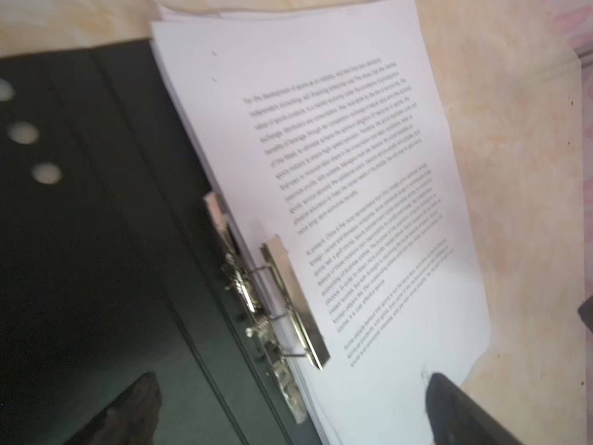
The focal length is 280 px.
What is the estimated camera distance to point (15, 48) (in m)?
0.102

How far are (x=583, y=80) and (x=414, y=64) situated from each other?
2.000 feet

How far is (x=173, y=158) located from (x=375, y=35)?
182 millimetres

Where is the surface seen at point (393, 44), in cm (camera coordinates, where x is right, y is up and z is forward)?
(7.7, 13.3, 22.9)

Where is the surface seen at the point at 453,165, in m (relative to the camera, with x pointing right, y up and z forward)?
(0.150, 0.051, 0.273)

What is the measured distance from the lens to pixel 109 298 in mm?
111

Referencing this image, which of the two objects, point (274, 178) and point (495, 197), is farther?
point (495, 197)

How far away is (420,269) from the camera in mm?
234

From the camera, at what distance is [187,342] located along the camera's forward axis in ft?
0.416

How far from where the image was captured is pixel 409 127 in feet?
0.771

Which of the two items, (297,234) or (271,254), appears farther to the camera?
(297,234)

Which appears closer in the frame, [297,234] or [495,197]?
[297,234]

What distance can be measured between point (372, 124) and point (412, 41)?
9.4cm

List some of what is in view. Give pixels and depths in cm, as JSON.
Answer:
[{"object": "metal clip", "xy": [290, 300], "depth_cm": 13.9}]

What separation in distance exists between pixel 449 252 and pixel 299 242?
17.0 cm

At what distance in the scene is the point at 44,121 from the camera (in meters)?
0.104

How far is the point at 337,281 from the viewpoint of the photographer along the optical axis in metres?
0.179

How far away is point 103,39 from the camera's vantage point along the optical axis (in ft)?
0.386
